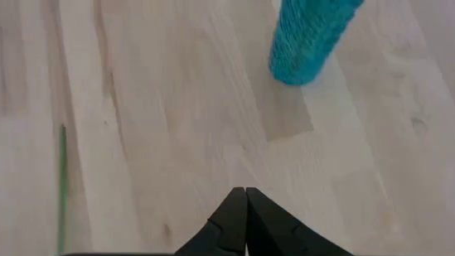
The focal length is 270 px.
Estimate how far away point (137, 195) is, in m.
0.262
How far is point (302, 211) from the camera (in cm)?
25.2
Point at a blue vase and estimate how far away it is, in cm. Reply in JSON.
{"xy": [313, 21], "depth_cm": 18.3}
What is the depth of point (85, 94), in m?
0.285
